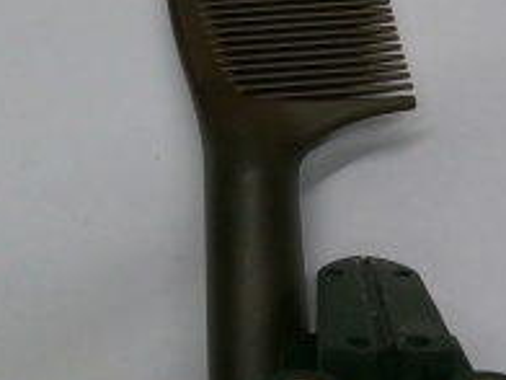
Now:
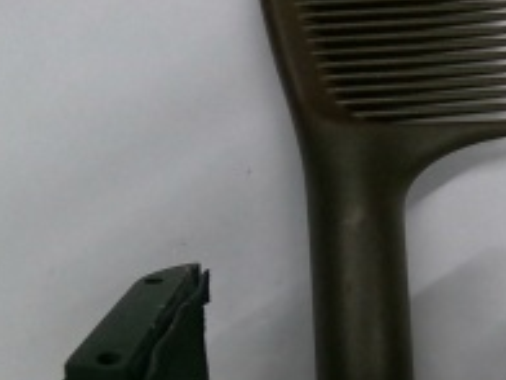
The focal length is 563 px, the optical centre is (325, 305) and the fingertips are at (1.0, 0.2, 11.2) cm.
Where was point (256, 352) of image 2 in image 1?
[153, 327]
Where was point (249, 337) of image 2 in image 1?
[147, 313]
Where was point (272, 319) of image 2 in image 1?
[170, 294]
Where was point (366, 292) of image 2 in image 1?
[258, 241]
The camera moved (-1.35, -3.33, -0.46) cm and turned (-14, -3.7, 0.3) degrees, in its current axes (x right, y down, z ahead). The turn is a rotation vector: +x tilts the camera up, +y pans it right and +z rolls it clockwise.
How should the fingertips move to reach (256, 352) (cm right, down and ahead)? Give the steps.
Same point in image 1: (153, 327)
Lens distortion: small
Without the rotation = (153, 327) rotated by (14, 3.7, -0.3) degrees = (189, 189)
Shift in y = 189 - 352 = -163 px
Pixels from centre = 189 - 305 = -116 px
Depth = (focal length × move down - pixels from centre × move ahead) / shift = (563 × (-3.33) - (-116) × (-0.46)) / (-163) = (-1874.79 - 53.36) / (-163) = -1928.15 / (-163) = 11.8 cm
Right of the camera = (x - centre x) × depth / focal length = (256 - 325) × 11.8 / 563 = -1.4 cm
Down from the camera = (y - centre y) × depth / focal length = (352 - 305) × 11.8 / 563 = 1.0 cm
From the fingertips = (right, down, depth) - fingertips = (-1.4, 1.0, 11.8) - (1.0, 0.2, 11.2) = (-2.4, 0.8, 0.6) cm
If I closed now, would that point be between the fingertips? maybe
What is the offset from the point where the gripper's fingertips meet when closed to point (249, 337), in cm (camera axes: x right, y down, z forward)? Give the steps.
Same point in image 1: (147, 313)
Lens distortion: small
Without the rotation = (147, 313) rotated by (14, 3.7, -0.3) degrees = (182, 175)
Shift in y = 175 - 337 = -162 px
Pixels from centre = 175 - 305 = -130 px
Depth = (focal length × move down - pixels from centre × move ahead) / shift = (563 × (-3.33) - (-130) × (-0.46)) / (-162) = (-1874.79 - 59.8) / (-162) = -1934.59 / (-162) = 11.9 cm
Right of the camera = (x - centre x) × depth / focal length = (249 - 325) × 11.9 / 563 = -1.6 cm
Down from the camera = (y - centre y) × depth / focal length = (337 - 305) × 11.9 / 563 = 0.7 cm
From the fingertips = (right, down, depth) - fingertips = (-1.6, 0.7, 11.9) - (1.0, 0.2, 11.2) = (-2.6, 0.5, 0.7) cm
If I closed now, would that point be between the fingertips? maybe
